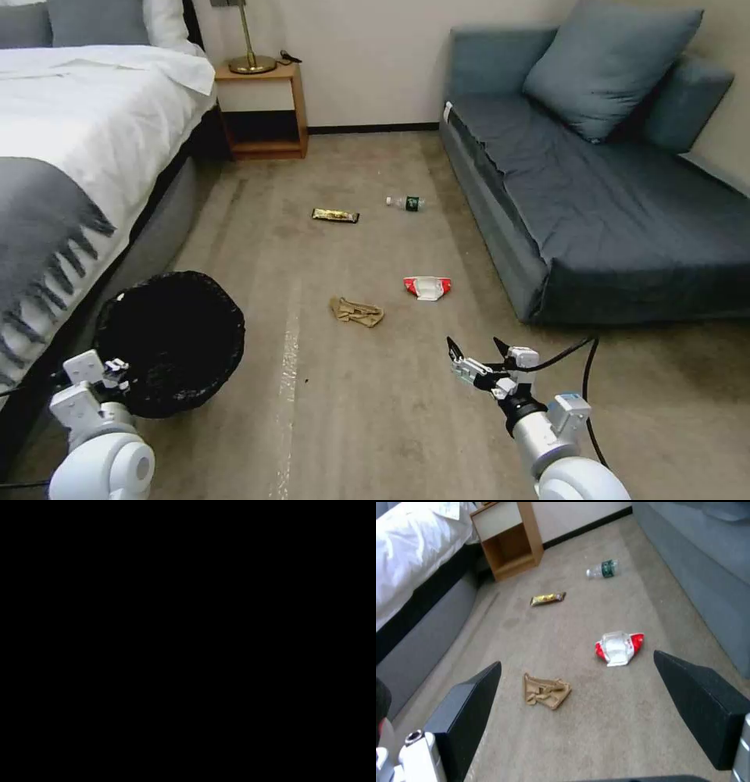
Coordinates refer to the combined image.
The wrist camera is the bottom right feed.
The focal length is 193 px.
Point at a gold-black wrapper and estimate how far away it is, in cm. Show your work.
Pixel: (547, 598)
Endpoints: (530, 602), (565, 595)
Size in pixels = √((565 − 530)² + (602 − 595)²) = 36 px
Physical size ≈ 20.4 cm
Distance from the camera = focal length × physical size / size in pixels = 193 × 20.4 / 36 = 109.4 cm
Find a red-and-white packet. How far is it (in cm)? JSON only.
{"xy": [619, 648], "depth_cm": 60.6}
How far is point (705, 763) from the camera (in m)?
0.37
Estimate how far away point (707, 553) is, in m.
0.47
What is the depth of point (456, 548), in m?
1.27
